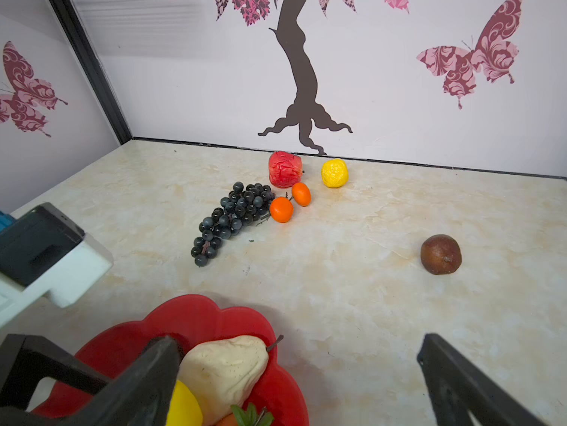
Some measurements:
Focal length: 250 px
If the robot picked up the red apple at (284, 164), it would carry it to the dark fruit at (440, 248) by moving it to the right in the frame.
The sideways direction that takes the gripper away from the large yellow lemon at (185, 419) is right.
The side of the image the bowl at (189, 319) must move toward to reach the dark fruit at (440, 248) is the right.
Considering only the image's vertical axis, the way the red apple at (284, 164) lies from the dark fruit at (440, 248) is up.
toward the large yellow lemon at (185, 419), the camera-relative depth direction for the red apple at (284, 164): closer
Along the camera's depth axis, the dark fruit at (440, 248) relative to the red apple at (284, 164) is closer.
